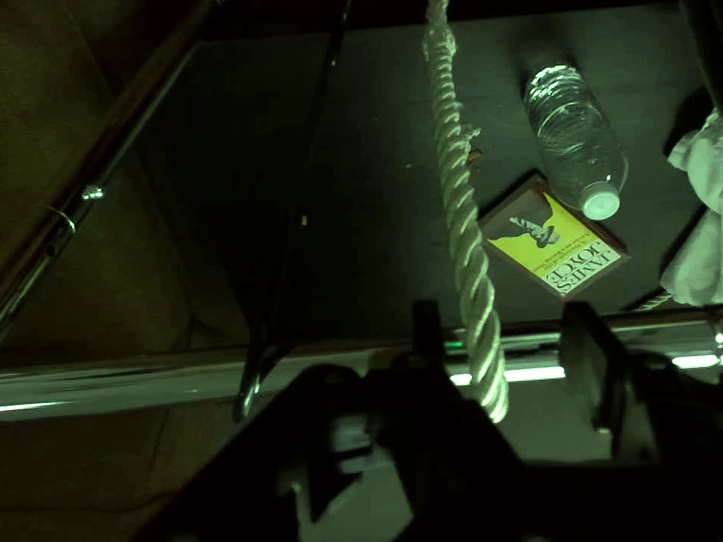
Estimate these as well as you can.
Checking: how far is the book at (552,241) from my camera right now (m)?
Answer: 0.664
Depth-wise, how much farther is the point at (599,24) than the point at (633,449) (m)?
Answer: 0.400
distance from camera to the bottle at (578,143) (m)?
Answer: 0.441
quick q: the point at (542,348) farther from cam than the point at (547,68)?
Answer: no
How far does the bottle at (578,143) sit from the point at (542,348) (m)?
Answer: 0.303
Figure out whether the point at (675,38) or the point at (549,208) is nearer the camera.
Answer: point at (675,38)
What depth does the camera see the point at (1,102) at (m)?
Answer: 0.588
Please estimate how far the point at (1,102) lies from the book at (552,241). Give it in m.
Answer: 0.618
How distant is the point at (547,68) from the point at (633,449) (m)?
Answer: 0.506
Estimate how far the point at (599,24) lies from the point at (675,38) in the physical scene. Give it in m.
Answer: 0.077
